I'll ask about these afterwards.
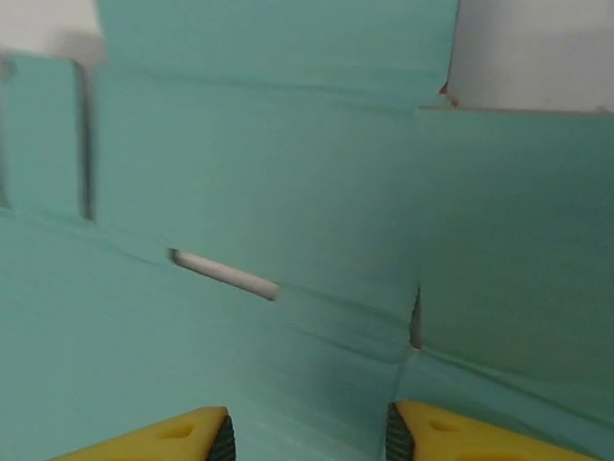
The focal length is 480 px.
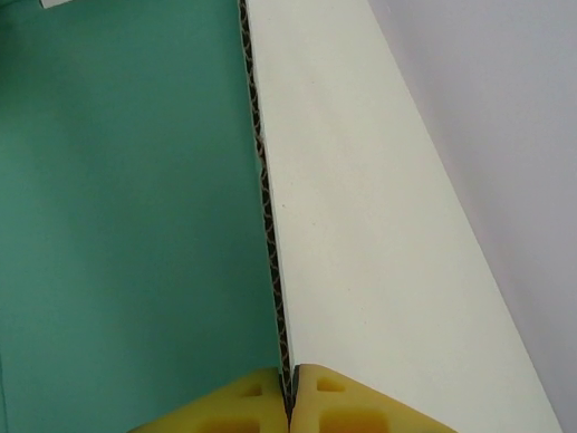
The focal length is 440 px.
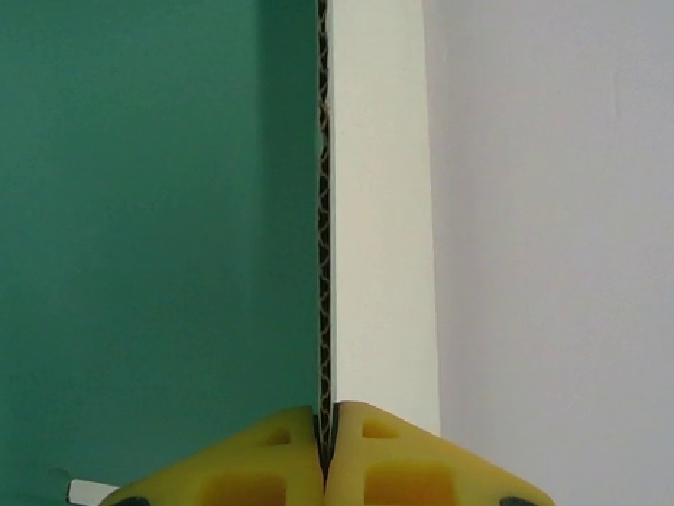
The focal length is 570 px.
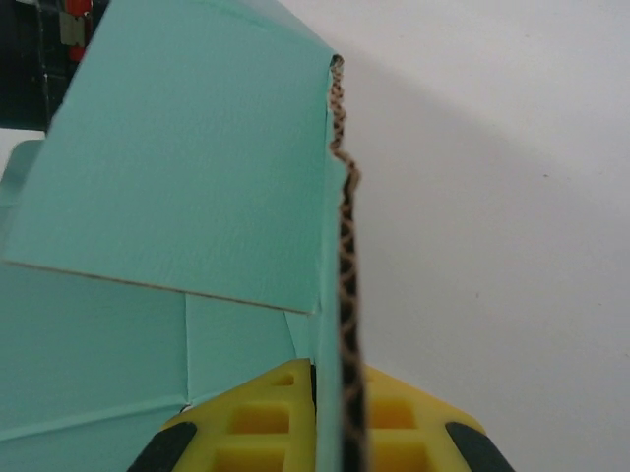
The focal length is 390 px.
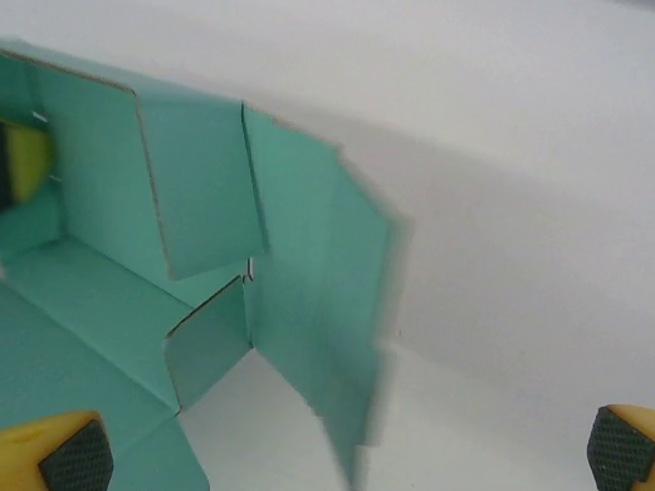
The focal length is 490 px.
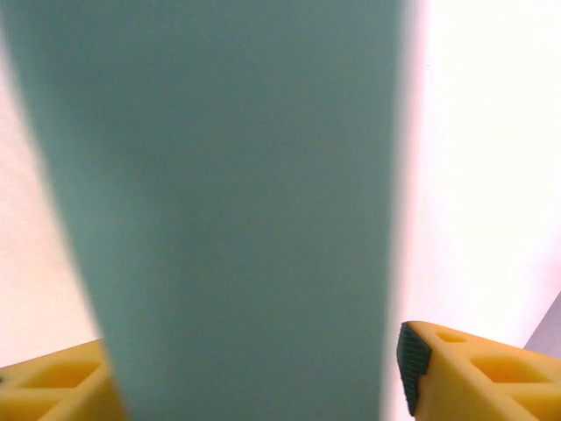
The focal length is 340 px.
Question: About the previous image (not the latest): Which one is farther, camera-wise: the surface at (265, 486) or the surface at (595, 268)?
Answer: the surface at (595, 268)

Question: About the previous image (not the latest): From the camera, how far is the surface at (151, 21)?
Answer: 40.9 centimeters

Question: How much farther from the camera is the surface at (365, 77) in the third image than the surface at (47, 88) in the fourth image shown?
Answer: 19.8 centimeters

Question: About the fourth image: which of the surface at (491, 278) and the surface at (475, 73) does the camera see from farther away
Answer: the surface at (475, 73)

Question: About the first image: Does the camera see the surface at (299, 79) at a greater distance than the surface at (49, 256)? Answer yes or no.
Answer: no

